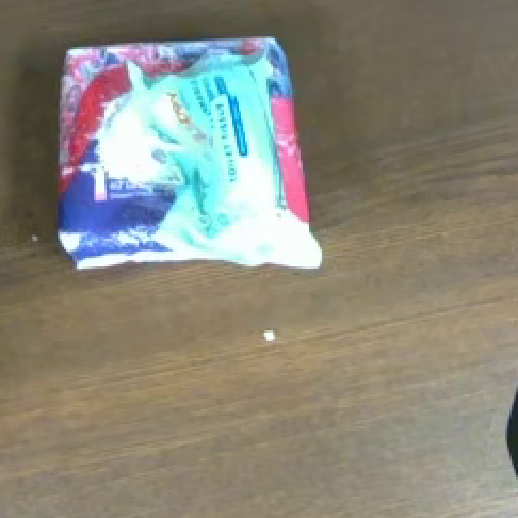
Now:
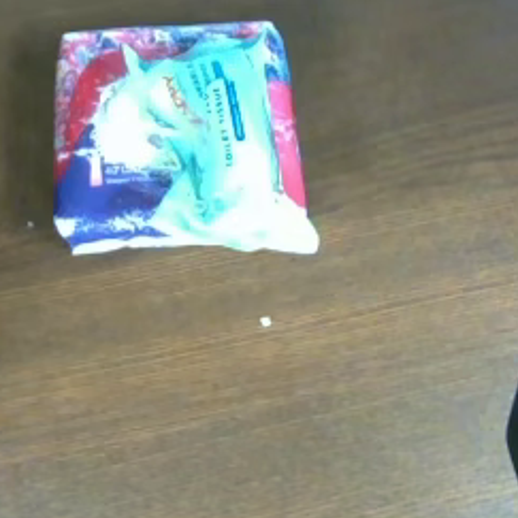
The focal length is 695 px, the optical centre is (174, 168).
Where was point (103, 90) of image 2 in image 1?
[107, 106]
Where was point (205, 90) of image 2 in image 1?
[209, 106]
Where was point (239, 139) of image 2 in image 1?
[243, 154]
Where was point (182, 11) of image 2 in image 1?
[185, 27]
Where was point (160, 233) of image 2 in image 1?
[164, 247]
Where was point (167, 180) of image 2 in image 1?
[171, 194]
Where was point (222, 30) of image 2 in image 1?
[225, 46]
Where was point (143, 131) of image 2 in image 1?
[147, 146]
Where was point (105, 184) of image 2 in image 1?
[109, 199]
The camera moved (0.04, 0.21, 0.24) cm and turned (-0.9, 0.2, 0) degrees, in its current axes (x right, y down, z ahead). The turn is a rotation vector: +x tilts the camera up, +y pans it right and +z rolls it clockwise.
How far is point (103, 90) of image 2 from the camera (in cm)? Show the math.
Same point in image 1: (107, 106)
Lens distortion: small
With the camera's turn undone = (107, 106) rotated by (0.9, -0.2, 0) degrees = (104, 95)
Parallax in y = 95 − 90 = 5 px, too small to triangulate
Depth ≈ 38.0 cm
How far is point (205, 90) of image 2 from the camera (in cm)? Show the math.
Same point in image 1: (209, 106)
Lens distortion: small
With the camera's turn undone = (209, 106) rotated by (0.9, -0.2, 0) degrees = (207, 95)
Parallax in y = 95 − 90 = 5 px, too small to triangulate
Depth ≈ 34.2 cm
